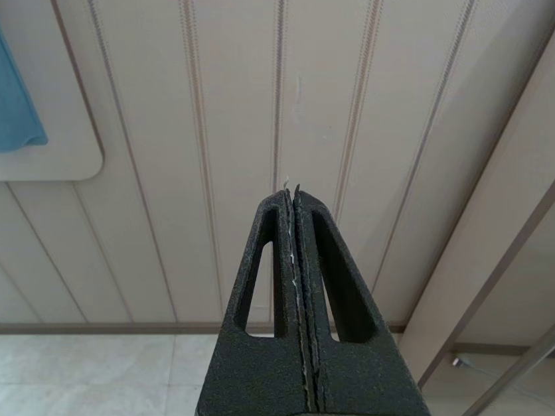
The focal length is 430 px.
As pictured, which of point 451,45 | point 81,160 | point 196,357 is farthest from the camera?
point 196,357

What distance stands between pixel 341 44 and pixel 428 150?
255mm

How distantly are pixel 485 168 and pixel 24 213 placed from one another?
0.862 m

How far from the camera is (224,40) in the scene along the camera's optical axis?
61.3 cm

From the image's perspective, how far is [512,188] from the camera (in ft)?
2.209

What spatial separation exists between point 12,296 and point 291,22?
36.61 inches

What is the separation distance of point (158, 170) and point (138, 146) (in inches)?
2.41

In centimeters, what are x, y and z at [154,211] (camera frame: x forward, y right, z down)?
(85.3, -24.0, 0.7)

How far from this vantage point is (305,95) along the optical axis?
0.681 m

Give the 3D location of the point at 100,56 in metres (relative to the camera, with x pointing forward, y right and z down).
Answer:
(0.620, -0.250, -0.215)

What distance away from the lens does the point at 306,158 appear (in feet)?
2.537

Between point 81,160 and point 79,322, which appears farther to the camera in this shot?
point 79,322

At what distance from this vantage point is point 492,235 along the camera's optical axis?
0.727 meters

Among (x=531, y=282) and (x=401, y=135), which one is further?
(x=531, y=282)

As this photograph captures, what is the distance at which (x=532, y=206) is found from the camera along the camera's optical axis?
1.991 feet

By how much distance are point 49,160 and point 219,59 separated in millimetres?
346

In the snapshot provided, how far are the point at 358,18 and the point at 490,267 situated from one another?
43.4 centimetres

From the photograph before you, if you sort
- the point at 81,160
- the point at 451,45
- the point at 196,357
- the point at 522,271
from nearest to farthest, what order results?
1. the point at 451,45
2. the point at 81,160
3. the point at 522,271
4. the point at 196,357

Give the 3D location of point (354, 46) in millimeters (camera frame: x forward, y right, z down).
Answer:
(628, 108, -226)

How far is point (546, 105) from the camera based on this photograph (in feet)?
1.978

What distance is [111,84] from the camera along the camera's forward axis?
65.2cm

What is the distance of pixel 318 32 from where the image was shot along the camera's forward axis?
2.004ft
